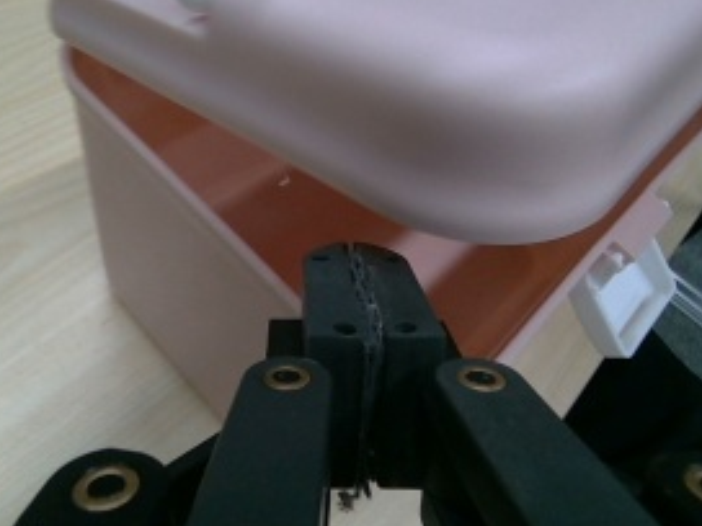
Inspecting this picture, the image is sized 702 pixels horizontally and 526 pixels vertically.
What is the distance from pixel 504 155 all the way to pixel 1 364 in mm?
222

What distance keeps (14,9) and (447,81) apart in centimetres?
36.8

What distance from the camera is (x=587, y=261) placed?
0.556ft

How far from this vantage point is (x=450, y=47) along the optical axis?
3.83 inches

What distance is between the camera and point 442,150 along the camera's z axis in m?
0.100

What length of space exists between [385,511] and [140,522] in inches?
7.98

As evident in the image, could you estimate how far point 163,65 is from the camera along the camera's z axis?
0.431 ft

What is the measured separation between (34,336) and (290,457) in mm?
220

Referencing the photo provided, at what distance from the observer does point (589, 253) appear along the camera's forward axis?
0.173m

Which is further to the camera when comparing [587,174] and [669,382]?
[669,382]

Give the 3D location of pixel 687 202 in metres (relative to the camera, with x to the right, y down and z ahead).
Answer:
(0.235, -0.043, 0.413)

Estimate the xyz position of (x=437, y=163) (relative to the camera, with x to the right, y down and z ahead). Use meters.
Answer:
(0.015, -0.018, 0.102)

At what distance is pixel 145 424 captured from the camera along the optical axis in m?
0.227

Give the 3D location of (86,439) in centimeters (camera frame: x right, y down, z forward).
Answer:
(-10.7, 7.1, 21.7)

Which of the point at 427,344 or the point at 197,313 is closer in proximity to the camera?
the point at 427,344

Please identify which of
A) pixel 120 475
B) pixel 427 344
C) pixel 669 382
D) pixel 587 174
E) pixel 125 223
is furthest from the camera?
pixel 669 382

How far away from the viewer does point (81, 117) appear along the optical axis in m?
0.163

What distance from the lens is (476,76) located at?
95mm

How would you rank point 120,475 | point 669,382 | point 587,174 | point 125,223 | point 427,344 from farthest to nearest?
point 669,382
point 125,223
point 587,174
point 427,344
point 120,475

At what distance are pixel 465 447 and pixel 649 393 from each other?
1.300 feet

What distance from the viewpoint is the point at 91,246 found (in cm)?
26.5

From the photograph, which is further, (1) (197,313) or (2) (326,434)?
(1) (197,313)
